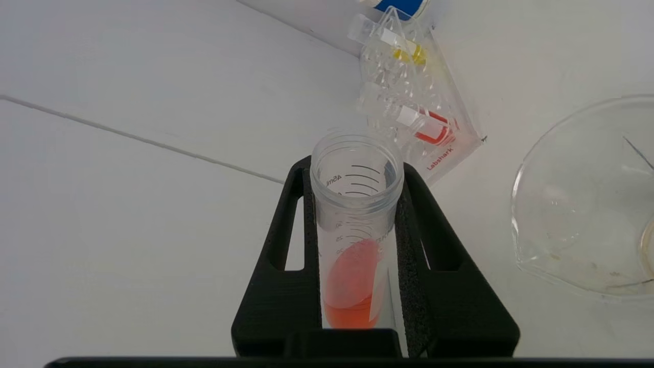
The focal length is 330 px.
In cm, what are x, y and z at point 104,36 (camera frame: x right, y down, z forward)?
(-25.9, -17.1, 38.5)

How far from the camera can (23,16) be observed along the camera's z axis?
0.349 meters

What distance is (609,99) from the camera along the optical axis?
0.236m

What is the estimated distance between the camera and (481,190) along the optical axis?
1.060 feet

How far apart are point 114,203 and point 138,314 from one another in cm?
9.9

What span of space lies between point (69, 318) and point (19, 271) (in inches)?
1.91

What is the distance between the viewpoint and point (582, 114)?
25.1cm

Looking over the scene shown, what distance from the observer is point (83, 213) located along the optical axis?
272mm

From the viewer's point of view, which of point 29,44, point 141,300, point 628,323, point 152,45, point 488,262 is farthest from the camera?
point 152,45

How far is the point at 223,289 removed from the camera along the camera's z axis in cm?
30.0

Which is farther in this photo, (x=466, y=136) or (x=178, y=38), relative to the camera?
(x=178, y=38)

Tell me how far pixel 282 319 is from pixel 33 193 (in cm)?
29.9

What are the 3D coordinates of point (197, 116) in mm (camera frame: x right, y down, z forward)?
(-148, -76, 385)

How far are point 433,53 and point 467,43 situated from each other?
0.048 m

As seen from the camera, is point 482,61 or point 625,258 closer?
point 625,258

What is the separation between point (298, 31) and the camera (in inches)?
23.65

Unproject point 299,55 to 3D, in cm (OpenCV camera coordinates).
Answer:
(-4.2, -21.5, 56.1)

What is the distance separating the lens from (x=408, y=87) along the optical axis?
0.358 meters

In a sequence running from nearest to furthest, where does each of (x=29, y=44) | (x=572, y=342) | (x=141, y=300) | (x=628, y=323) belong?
(x=628, y=323) → (x=572, y=342) → (x=141, y=300) → (x=29, y=44)

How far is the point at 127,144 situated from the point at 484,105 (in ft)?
1.186

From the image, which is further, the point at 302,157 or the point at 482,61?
the point at 302,157

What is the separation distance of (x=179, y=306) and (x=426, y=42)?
0.420 m

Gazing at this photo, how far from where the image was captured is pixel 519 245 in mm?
269
